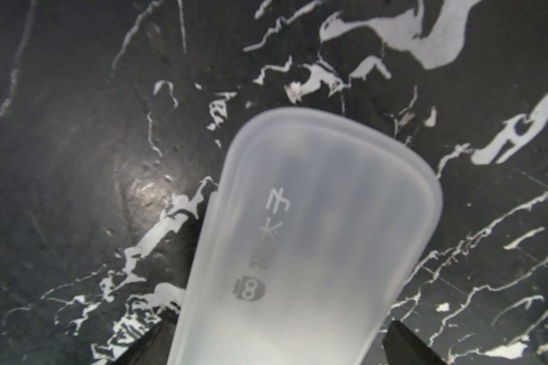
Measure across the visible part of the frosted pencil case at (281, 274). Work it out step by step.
True size: about 8.9 cm
Edges: (196, 251), (390, 305)
Size in pixels = sqrt((390 - 196)^2 + (305 - 251)^2) = 201 px
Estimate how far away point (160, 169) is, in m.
0.081
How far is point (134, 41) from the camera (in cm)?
6.9
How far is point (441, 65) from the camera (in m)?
0.078
